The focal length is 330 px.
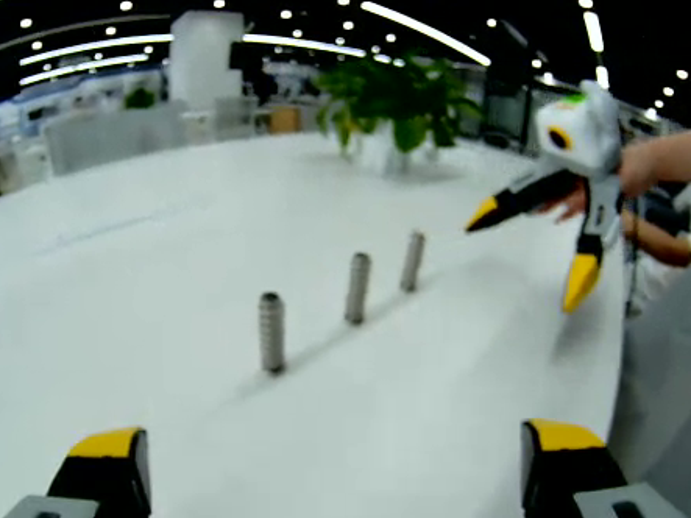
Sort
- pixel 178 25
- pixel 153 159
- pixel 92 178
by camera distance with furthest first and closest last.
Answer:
1. pixel 178 25
2. pixel 153 159
3. pixel 92 178

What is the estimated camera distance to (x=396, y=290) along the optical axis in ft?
1.00

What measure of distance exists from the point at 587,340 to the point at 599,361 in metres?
0.03

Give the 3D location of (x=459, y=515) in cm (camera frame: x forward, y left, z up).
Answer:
(12.3, -6.0, -12.8)

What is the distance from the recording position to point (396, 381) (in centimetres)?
20.7

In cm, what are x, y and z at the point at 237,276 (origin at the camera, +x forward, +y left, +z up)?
(30.3, 10.2, -1.6)

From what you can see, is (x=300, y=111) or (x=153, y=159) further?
(x=300, y=111)

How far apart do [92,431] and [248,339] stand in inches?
5.17

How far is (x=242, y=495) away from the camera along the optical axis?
127 mm

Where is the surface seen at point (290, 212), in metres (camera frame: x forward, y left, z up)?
(0.461, 0.076, 0.065)

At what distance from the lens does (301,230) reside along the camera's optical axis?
40.9 cm

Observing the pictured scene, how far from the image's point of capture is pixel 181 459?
0.450 ft

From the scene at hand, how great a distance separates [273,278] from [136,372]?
155 mm

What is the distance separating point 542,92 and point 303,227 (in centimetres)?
592.2

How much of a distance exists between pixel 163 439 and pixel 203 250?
23.5 cm

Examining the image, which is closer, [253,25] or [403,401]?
[403,401]

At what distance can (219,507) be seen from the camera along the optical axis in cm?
11.8

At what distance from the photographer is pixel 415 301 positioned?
29.2 centimetres

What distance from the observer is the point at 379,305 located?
284 millimetres

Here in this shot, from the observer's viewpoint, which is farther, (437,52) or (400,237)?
(437,52)

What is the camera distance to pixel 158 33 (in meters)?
4.03

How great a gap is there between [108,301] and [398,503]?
0.924ft

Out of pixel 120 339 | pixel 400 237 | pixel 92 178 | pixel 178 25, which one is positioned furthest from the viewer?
pixel 178 25
